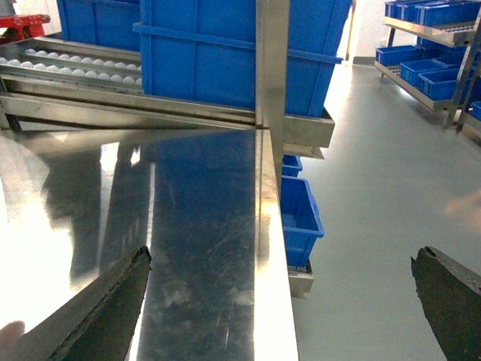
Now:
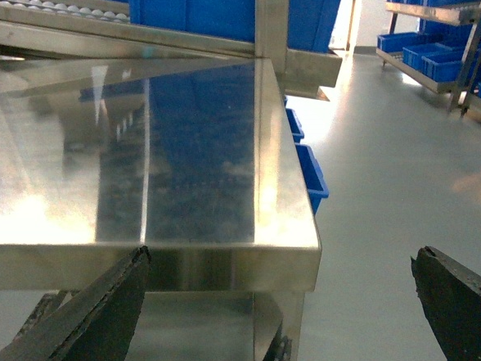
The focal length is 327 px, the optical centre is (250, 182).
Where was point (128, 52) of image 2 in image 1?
[141, 122]
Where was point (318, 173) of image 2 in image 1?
[314, 211]
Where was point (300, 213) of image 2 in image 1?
[289, 349]
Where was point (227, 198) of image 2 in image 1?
[235, 331]
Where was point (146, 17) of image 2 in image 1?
[157, 86]
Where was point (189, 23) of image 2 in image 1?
[196, 91]
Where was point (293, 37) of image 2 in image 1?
[290, 103]
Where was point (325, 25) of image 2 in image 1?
[319, 94]
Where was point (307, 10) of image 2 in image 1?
[303, 81]
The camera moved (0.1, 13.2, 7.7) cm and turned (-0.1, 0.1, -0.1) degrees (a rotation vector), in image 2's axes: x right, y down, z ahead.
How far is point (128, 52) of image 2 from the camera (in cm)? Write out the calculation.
Match in image 1: (141, 122)
Lens distortion: small
Corrected for the turn = (141, 122) rotated by (0.1, -0.1, 0.1) degrees = (140, 121)
Disparity in y = 121 - 52 = 69 px
Pixels from centre = 121 - 182 = -61 px
Depth = (focal length * move down - pixels from centre * move ahead) / disparity = (327 * 13.2 - (-61) * 7.7) / 69 = (4316.4 - (-469.7)) / 69 = 4786.1 / 69 = 69.4 cm
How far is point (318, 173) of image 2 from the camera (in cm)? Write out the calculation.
Match in image 1: (314, 211)
Lens distortion: small
Corrected for the turn = (314, 211) rotated by (0.1, -0.1, 0.1) degrees = (313, 211)
Disparity in y = 211 - 173 = 38 px
Pixels from centre = 211 - 182 = 29 px
Depth = (focal length * move down - pixels from centre * move ahead) / disparity = (327 * 13.2 - 29 * 7.7) / 38 = (4316.4 - 223.3) / 38 = 4093.1 / 38 = 107.7 cm
